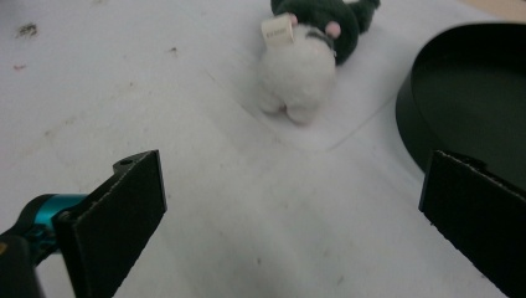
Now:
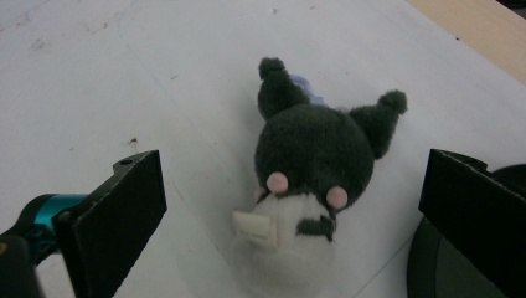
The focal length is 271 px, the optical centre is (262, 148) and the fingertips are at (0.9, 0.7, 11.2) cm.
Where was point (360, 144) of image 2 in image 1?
[348, 10]
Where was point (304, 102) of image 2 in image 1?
out of view
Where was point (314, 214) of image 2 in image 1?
[318, 32]
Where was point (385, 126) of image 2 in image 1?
[365, 10]
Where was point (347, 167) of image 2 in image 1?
[339, 17]
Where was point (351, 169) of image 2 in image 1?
[342, 20]
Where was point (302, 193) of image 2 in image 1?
[307, 24]
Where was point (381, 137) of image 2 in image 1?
[363, 20]
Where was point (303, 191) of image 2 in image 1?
[308, 24]
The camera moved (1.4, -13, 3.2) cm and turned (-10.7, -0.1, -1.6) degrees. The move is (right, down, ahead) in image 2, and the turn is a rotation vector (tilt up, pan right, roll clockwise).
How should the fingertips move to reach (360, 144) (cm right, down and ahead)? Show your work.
Match in image 1: (348, 10)
Lens distortion: small
Without the rotation = (348, 10) rotated by (10.7, 0.1, 1.6) degrees = (364, -59)
Disparity in y = -59 - 144 = -203 px
Pixels from centre = -59 - 148 = -207 px
Depth = (focal length × move down - pixels from centre × move ahead) / disparity = (271 × (-13) - (-207) × 3.2) / (-203) = (-3523 - (-662.4)) / (-203) = -2860.6 / (-203) = 14.1 cm
Right of the camera = (x - centre x) × depth / focal length = (360 - 262) × 14.1 / 271 = 5.1 cm
Down from the camera = (y - centre y) × depth / focal length = (144 - 148) × 14.1 / 271 = -0.2 cm
From the fingertips = (right, down, depth) - fingertips = (5.1, -0.2, 14.1) - (0.9, 0.7, 11.2) = (4.2, -0.9, 2.9) cm
Is that point where the fingertips would close? no
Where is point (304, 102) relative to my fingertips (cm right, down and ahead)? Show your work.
Match in image 1: out of view, so can't triangulate
Depth by eye ≈ 15.0 cm
Right of the camera = (x - centre x) × depth / focal length = (304 - 262) × 15.0 / 271 = 2.3 cm
Down from the camera = (y - centre y) × depth / focal length = (102 - 148) × 15.0 / 271 = -2.5 cm
From the fingertips = (right, down, depth) - fingertips = (2.3, -2.5, 15.0) - (0.9, 0.7, 11.2) = (1.4, -3.2, 3.8) cm
Is that point where the fingertips would close? no
